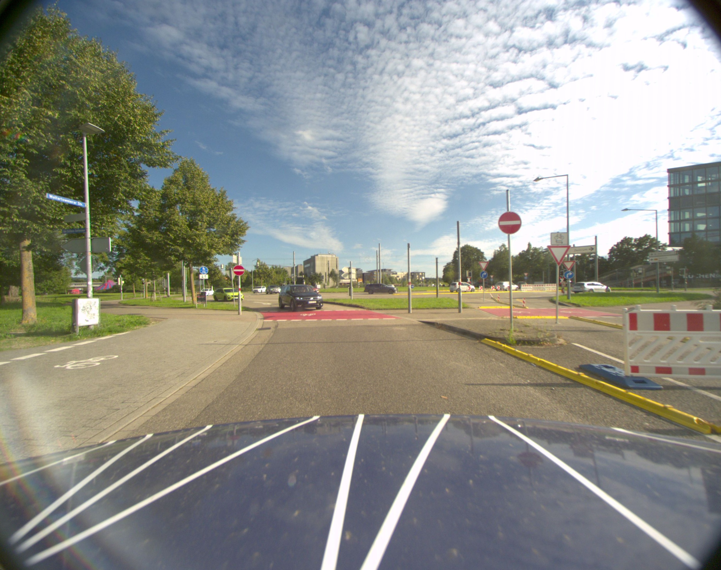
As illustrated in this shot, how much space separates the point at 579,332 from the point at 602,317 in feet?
17.6

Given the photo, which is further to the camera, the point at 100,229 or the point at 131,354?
the point at 100,229

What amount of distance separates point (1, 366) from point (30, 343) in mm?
3233

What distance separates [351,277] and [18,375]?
18.2 meters

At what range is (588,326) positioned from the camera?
29.2 feet

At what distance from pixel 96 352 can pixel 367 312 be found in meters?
10.7

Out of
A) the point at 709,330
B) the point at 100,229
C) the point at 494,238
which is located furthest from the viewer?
the point at 100,229

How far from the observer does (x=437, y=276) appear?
22925 millimetres

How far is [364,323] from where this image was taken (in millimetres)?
10868

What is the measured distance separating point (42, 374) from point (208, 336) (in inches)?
150

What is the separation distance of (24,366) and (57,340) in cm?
361

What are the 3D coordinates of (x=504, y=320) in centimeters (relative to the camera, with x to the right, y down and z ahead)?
(563, 129, 1001)

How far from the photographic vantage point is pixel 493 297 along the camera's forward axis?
24068mm

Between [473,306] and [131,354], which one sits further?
[473,306]

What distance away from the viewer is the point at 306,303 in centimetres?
1505

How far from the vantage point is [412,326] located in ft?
31.7

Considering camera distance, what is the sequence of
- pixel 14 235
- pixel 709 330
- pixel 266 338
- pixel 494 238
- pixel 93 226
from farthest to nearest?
pixel 93 226 → pixel 14 235 → pixel 266 338 → pixel 494 238 → pixel 709 330

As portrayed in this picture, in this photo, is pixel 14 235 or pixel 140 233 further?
pixel 140 233

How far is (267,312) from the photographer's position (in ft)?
53.7

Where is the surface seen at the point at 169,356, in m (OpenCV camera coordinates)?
(-4.78, 1.70, 6.29)

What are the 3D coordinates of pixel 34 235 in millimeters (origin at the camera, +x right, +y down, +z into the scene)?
(-11473, -1820, 8873)

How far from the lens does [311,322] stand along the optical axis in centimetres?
1148

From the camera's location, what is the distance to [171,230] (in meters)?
17.7
